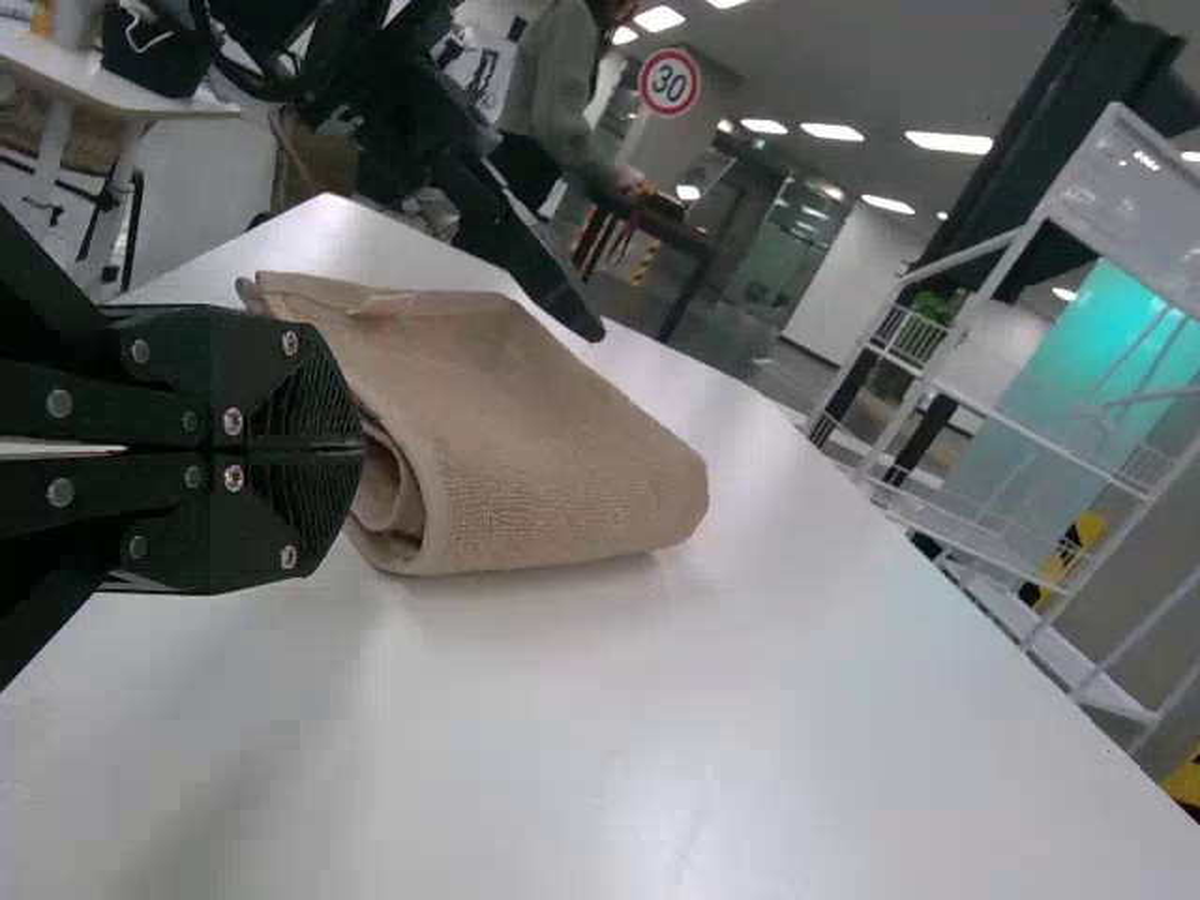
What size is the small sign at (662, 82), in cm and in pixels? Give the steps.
Real size ≈ 41.3 cm
Edges: (640, 82), (700, 82)
Size in pixels = 700 − 640 = 60 px
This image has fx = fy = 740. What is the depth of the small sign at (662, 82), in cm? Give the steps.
Depth = focal length × real size ÷ size in pixels = 740 × 41.3 ÷ 60 = 509.4 cm
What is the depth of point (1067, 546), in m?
2.187
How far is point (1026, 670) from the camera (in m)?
0.485
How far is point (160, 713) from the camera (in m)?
0.171
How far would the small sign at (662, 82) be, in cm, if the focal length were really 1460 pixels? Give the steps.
Depth = focal length × real size ÷ size in pixels = 1460 × 41.3 ÷ 60 = 1005.0 cm
